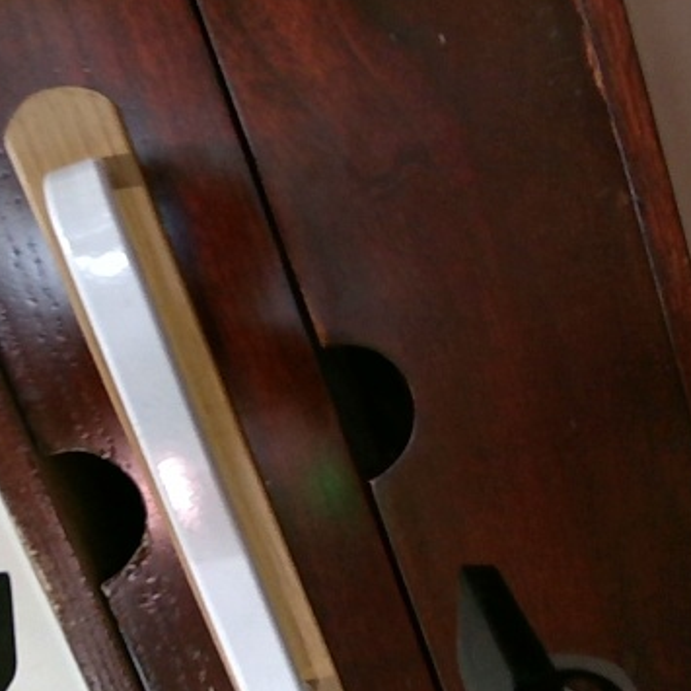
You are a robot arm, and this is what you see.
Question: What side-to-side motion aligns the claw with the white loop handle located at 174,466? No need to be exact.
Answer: 14 mm to the left

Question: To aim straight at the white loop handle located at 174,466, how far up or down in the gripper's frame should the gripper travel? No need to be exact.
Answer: 11 mm up

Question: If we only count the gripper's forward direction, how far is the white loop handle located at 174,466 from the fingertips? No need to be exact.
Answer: 17 mm

